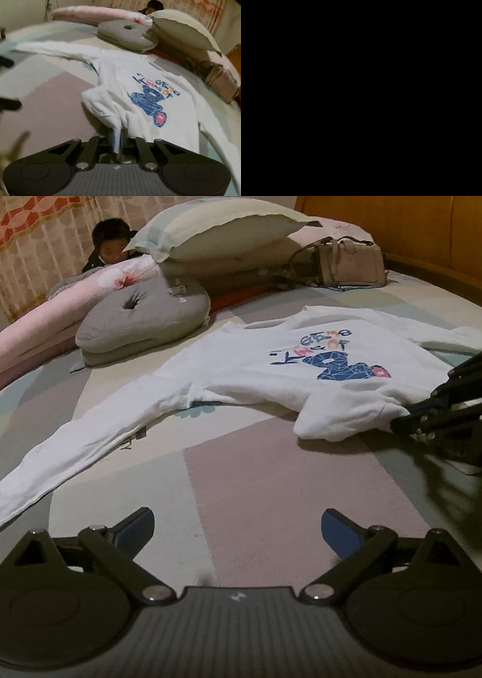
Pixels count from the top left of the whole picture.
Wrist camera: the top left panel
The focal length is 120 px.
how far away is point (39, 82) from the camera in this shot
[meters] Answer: It's 0.219 meters away.
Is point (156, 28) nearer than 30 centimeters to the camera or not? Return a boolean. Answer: False
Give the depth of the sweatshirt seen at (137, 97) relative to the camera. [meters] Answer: It's about 0.248 meters away.
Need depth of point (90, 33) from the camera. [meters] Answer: The depth is 0.603 meters.
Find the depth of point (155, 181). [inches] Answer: 1.7 inches from the camera.
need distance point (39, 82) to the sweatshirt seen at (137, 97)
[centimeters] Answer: roughly 22.5 centimeters
